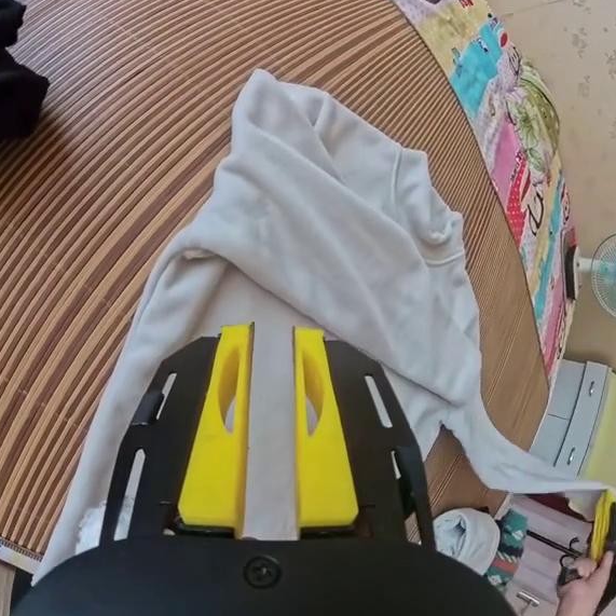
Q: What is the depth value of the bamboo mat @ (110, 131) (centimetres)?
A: 17.6 centimetres
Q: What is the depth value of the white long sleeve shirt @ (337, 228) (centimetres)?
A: 27.9 centimetres
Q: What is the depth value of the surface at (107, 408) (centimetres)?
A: 17.7 centimetres
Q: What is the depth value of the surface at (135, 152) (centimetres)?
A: 18.9 centimetres
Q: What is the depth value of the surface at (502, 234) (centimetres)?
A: 58.0 centimetres
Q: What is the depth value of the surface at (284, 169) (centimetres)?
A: 23.5 centimetres
